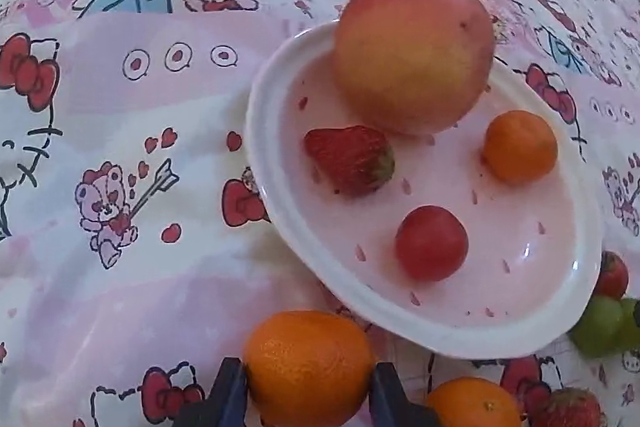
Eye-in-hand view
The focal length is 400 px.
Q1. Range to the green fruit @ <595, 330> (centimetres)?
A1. 16.3 cm

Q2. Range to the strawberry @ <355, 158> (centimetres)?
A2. 15.8 cm

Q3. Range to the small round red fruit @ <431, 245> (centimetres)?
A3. 15.6 cm

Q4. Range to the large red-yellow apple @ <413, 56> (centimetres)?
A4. 14.0 cm

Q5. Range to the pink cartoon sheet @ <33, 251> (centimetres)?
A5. 13.4 cm

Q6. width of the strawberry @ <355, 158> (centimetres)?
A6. 3.4 cm

